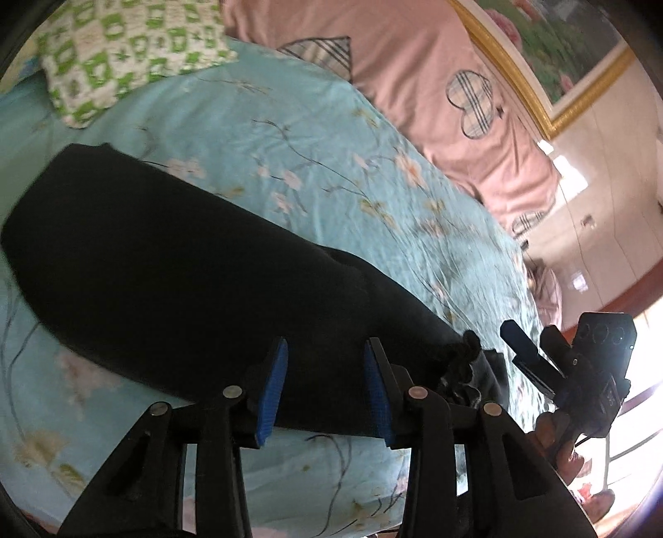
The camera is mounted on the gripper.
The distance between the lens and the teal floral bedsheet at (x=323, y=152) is 33 cm.
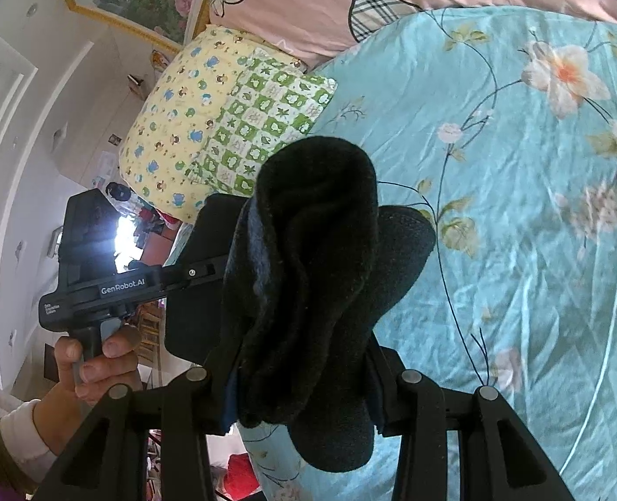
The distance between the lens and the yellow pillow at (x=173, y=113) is 55 cm.
